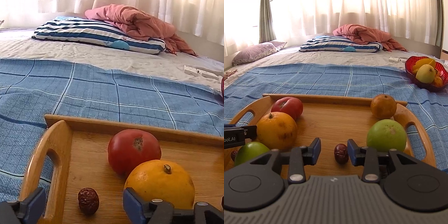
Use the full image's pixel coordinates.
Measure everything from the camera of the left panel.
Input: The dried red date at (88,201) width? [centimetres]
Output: 1.9
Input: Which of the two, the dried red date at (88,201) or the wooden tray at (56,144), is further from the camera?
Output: wooden tray
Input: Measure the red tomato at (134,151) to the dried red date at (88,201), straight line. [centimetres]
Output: 7.2
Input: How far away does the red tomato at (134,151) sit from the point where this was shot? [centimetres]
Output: 21.2
